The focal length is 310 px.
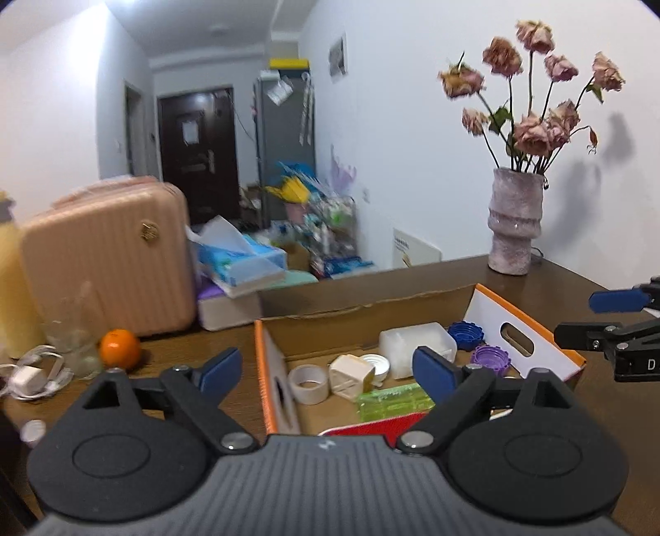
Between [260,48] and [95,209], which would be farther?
[260,48]

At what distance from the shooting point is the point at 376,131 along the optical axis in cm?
164.8

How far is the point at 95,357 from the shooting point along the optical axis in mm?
354

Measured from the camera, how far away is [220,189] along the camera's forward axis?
433.2 cm

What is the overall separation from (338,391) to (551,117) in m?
0.613

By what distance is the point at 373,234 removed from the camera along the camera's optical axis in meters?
1.907

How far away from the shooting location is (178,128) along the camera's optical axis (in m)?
3.788

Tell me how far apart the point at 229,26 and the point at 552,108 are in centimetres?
372.8

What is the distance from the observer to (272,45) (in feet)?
9.457

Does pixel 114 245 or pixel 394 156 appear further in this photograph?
pixel 394 156

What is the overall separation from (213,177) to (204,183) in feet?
0.510

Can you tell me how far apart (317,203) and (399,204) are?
0.798 m

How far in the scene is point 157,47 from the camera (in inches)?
107.00

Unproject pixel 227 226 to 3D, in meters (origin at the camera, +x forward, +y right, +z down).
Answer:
(0.413, -0.141, -0.068)

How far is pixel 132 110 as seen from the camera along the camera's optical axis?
9.511 ft

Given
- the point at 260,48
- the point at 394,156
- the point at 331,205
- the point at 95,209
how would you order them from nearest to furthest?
the point at 95,209 → the point at 394,156 → the point at 331,205 → the point at 260,48

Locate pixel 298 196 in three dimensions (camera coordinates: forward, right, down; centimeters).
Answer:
(251.2, -25.4, -65.7)

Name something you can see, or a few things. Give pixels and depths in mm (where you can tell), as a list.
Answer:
- cream cube [351, 376]: 312 mm
- open cardboard box [373, 309]: 397 mm
- white cable [35, 377]
- glass [76, 334]
- green bottle [394, 401]: 289 mm
- tape roll [307, 384]: 340 mm
